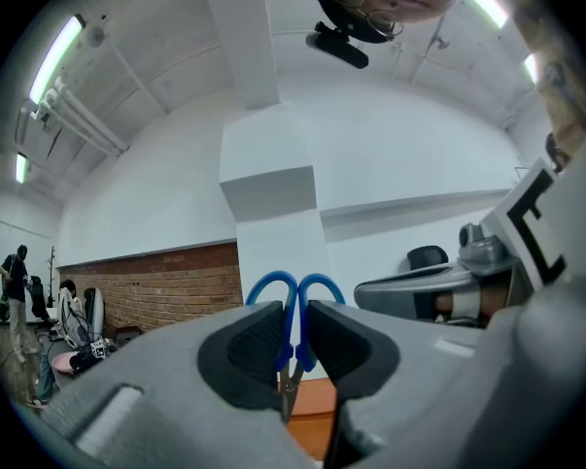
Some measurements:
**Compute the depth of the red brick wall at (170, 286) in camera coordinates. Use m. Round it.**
0.83

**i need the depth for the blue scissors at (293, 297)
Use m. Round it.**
0.11

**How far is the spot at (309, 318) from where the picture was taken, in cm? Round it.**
10

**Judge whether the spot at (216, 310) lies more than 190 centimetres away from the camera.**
No.

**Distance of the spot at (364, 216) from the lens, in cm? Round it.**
84

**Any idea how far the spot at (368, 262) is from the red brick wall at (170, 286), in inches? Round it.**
52

